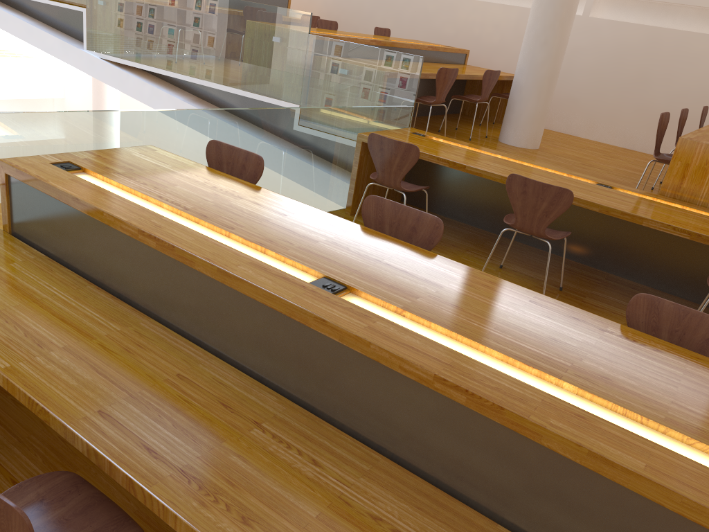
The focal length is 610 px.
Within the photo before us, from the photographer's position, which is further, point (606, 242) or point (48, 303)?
point (606, 242)

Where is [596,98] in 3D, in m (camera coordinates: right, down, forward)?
(2.96, -2.05, 7.51)

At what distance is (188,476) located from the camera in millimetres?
1505

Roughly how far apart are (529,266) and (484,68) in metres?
4.38

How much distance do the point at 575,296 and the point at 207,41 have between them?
4.09m

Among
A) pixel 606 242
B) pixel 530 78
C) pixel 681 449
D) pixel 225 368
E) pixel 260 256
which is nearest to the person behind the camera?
pixel 681 449

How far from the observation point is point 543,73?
6003mm

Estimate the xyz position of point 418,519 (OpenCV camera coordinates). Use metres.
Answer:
(0.16, 0.62, 1.49)

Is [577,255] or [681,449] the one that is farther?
[577,255]

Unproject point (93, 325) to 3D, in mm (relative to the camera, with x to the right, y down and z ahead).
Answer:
(-879, 199, 2066)

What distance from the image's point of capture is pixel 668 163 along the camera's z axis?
4.39m

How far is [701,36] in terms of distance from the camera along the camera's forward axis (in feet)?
22.2

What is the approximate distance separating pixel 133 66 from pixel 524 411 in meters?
6.07

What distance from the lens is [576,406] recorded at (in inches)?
58.6

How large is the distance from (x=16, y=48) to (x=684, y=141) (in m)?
13.5

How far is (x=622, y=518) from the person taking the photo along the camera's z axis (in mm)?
1349

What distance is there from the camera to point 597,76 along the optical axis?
24.4ft

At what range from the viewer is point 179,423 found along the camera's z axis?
1678 millimetres

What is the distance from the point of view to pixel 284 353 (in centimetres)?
184

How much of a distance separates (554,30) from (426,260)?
14.9 feet

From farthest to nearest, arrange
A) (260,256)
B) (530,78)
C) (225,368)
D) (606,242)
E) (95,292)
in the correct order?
(530,78) > (606,242) > (95,292) > (260,256) > (225,368)

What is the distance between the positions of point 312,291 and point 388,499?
63cm
